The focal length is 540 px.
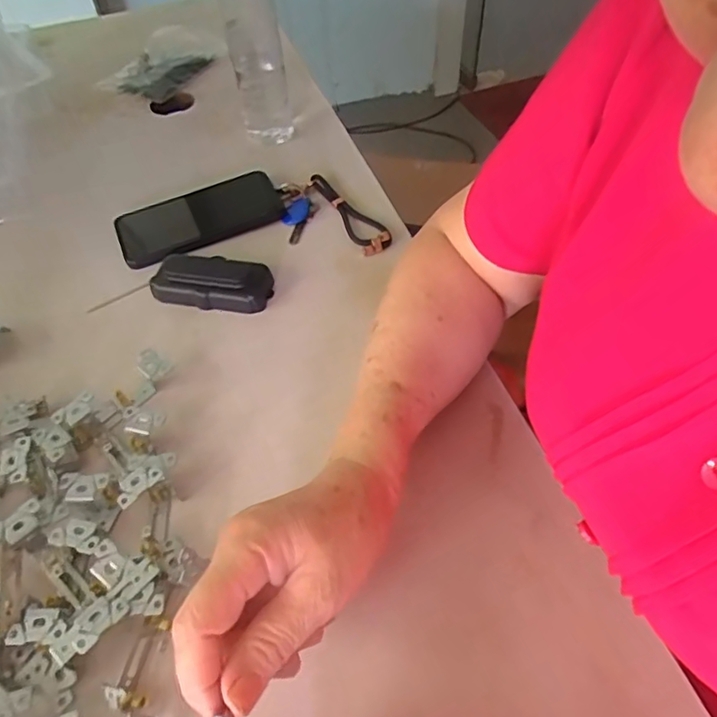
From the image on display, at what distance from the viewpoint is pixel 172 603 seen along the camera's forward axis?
0.325m

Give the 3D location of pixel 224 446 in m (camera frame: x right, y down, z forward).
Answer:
(-0.101, 0.066, 0.403)

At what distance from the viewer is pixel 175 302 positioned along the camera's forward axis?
0.495m

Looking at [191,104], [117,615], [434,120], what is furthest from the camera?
[434,120]

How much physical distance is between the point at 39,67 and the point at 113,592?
1.558 ft

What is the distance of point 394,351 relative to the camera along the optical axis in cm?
35.9

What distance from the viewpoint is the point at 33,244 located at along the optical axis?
1.678ft

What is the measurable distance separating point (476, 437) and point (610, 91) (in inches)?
9.18

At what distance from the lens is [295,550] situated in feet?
0.852

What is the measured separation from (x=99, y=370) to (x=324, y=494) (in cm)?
28.7

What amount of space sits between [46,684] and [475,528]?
0.273 metres

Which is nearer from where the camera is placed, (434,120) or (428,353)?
(428,353)

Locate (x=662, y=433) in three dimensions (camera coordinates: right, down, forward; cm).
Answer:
(13.1, 3.2, 23.1)

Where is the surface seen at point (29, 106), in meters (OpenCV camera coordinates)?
(-0.311, -0.238, 0.507)

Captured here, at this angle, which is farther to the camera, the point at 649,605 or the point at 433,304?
the point at 433,304

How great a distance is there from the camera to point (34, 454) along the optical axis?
40.2cm

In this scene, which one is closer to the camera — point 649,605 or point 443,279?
point 649,605

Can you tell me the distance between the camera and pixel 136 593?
1.050 feet

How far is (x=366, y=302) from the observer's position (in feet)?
1.556

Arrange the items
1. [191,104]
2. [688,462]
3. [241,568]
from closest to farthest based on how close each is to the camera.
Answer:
1. [688,462]
2. [241,568]
3. [191,104]

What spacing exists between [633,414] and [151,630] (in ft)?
0.967

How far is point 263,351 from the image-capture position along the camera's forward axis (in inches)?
17.92
